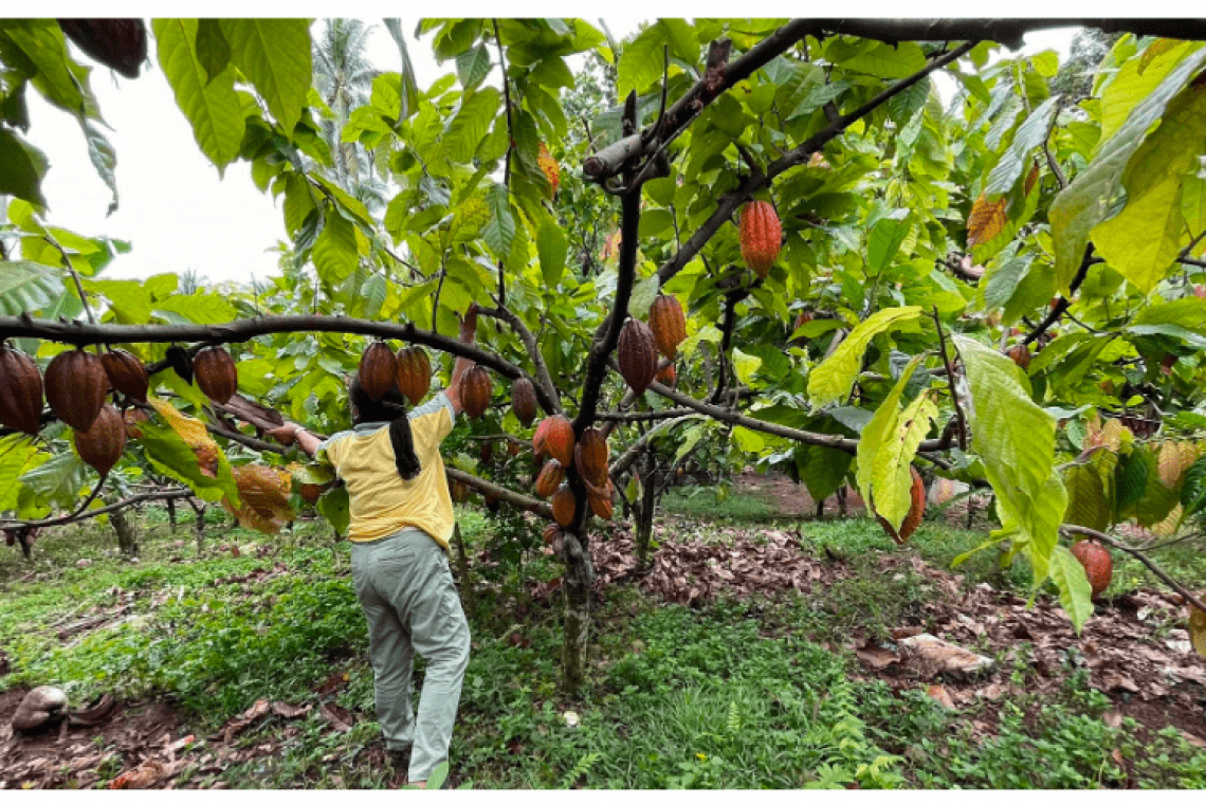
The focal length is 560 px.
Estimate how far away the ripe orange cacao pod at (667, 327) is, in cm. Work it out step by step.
Endpoints: (655, 298), (676, 354)
True size ≈ 12.4 cm
Size in pixels = sqrt((676 - 655)^2 + (354 - 298)^2) = 60 px
Depth = focal length * true size / size in pixels = 560 * 12.4 / 60 = 115.7 cm
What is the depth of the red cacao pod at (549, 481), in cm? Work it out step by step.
Endpoints: (558, 461), (539, 497)
True size ≈ 14.0 cm
Size in pixels = sqrt((558 - 539)^2 + (497 - 461)^2) = 41 px
Depth = focal length * true size / size in pixels = 560 * 14.0 / 41 = 191.2 cm
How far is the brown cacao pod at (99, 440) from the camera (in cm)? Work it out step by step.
Endpoints: (80, 456), (123, 418)
True size ≈ 8.1 cm
Size in pixels = sqrt((123 - 80)^2 + (456 - 418)^2) = 57 px
Depth = focal length * true size / size in pixels = 560 * 8.1 / 57 = 79.6 cm
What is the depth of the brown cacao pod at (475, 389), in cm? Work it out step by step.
Endpoints: (475, 365), (475, 419)
True size ≈ 15.3 cm
Size in pixels = 419 - 365 = 54 px
Depth = focal length * true size / size in pixels = 560 * 15.3 / 54 = 158.7 cm
